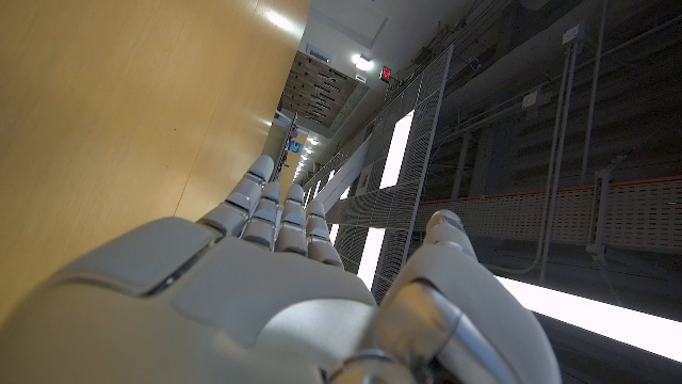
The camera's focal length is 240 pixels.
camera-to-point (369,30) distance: 4.18 metres.
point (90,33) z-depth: 0.18 metres.
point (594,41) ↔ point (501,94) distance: 0.82 metres.
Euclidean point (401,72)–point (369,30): 0.94 metres.
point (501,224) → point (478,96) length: 1.57 metres.
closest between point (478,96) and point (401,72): Point (478,96).
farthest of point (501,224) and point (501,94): Point (501,94).
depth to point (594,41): 1.90 metres.
